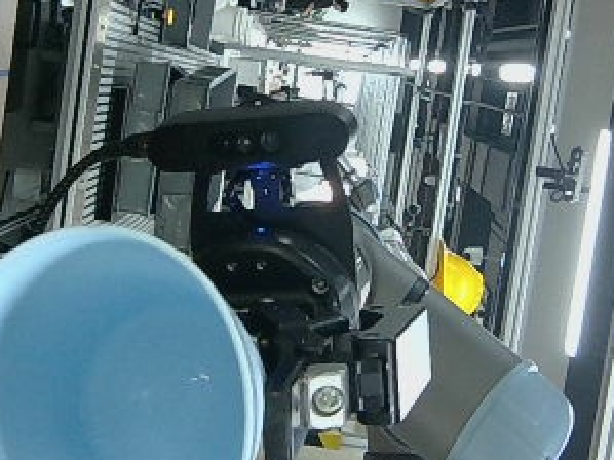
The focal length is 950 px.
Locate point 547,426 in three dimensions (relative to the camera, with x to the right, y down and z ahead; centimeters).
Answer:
(11.8, 9.6, 48.3)

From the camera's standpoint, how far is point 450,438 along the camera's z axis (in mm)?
477

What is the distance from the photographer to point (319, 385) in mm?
294

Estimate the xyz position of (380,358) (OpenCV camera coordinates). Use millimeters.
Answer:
(25, 42, 323)

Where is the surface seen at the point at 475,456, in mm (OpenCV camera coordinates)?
(82, 110, 477)

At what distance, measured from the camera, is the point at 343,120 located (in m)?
0.379

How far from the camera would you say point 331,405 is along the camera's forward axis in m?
0.298

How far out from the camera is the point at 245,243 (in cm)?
36.8

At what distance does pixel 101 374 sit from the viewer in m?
0.235

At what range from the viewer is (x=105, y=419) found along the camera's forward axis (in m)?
0.238

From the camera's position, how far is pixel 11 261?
0.199 metres

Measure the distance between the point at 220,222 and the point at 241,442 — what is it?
0.166 m

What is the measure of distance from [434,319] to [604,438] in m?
1.049

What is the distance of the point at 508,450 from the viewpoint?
477 mm

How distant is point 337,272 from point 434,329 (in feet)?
0.422
